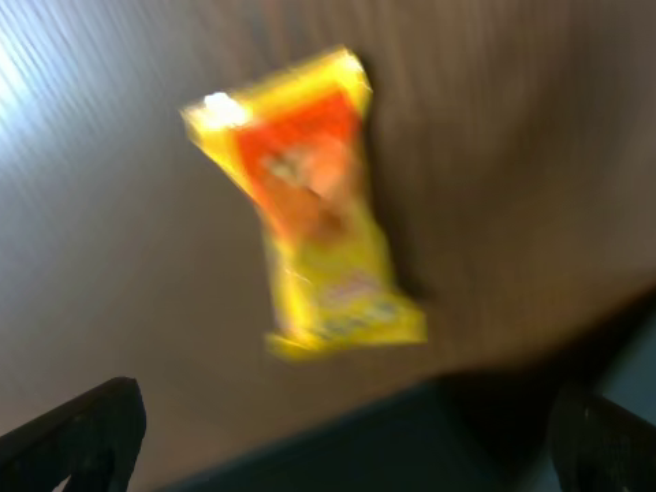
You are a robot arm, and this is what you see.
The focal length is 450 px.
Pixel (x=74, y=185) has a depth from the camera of 7.1 inches.
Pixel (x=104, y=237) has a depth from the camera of 7.5 inches.
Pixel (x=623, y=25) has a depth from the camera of 7.4 inches.
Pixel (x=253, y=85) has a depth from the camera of 6.9 inches.
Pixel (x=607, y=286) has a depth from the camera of 9.5 inches.
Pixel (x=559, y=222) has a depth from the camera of 8.7 inches.
